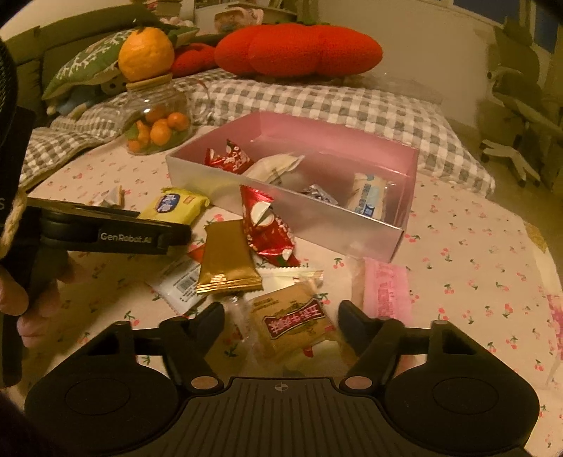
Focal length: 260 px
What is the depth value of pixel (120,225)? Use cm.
roughly 13 centimeters

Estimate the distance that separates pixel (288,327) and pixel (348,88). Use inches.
roughly 19 inches

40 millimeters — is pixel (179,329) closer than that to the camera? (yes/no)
no

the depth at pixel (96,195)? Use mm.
roughly 297 millimeters

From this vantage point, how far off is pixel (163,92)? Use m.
roughly 0.35 meters

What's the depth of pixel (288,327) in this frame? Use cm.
roughly 14 centimeters

